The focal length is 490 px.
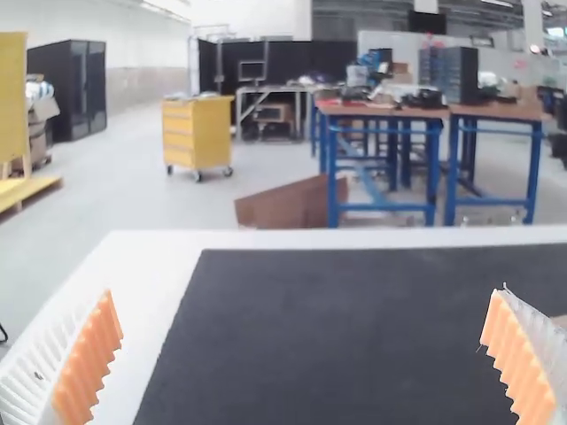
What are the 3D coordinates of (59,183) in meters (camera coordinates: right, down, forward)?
(-2.828, -0.435, 4.961)

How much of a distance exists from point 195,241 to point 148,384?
53.0cm

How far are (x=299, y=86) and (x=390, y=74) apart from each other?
3.654 metres

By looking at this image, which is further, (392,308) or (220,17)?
(220,17)

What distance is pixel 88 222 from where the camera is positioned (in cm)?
369.7

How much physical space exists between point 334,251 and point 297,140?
6.411m

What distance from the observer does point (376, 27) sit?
7.692m

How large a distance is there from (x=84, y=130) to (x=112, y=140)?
0.595 m

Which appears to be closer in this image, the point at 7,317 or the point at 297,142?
the point at 7,317

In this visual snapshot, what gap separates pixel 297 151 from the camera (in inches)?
255.27

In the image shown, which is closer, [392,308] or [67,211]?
[392,308]

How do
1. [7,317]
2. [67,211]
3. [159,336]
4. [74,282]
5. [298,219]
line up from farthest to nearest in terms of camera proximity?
[67,211] → [298,219] → [7,317] → [74,282] → [159,336]

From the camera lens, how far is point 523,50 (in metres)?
7.288

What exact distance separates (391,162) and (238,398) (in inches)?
159.07

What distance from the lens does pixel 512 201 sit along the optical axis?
3222 mm

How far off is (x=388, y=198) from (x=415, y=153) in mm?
1365

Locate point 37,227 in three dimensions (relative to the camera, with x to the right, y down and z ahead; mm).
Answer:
(-2270, 55, 3562)

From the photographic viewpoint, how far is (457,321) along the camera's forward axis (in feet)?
2.317

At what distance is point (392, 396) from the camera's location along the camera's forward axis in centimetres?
54.1

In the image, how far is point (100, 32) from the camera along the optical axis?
23.981ft

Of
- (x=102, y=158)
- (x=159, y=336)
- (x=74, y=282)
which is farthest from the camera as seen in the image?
(x=102, y=158)

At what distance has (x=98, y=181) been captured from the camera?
5014 millimetres

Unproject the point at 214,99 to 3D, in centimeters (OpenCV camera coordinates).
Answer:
(-93.1, -125.1, 482.3)
